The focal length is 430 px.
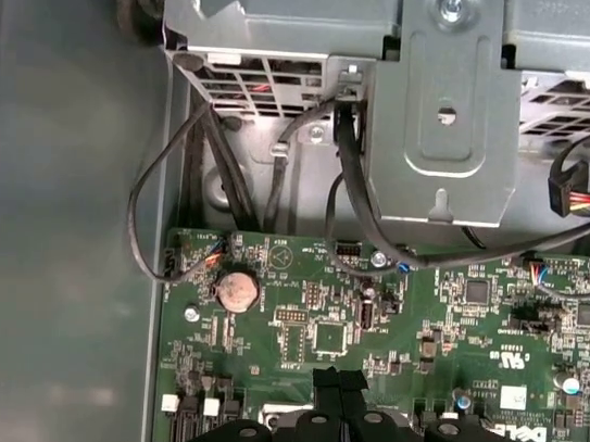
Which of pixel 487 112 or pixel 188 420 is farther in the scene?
pixel 188 420

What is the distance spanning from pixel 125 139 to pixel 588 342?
0.243m

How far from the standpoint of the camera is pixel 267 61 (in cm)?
15.3

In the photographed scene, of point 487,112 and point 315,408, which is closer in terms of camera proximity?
point 315,408

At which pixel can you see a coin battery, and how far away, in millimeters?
[237, 290], 218 millimeters

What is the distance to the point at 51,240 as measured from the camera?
0.135m

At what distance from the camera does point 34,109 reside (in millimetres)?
122

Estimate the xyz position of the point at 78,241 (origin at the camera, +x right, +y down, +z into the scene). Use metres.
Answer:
(-0.075, 0.007, 0.151)

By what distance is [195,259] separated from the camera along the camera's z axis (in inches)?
8.92

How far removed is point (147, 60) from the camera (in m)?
0.194

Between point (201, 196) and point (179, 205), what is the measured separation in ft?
0.043

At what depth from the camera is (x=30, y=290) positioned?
127 mm

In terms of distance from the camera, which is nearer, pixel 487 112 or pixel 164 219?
pixel 487 112

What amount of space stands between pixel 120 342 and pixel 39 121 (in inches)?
4.07

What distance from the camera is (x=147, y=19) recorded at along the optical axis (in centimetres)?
16.6

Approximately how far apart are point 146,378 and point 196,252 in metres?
0.068

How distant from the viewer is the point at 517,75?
5.44 inches

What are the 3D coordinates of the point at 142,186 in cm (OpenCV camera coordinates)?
(-6.9, -1.6, 19.8)

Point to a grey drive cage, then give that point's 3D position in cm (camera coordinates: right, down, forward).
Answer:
(442, 117), at (4.9, -3.4, 13.9)
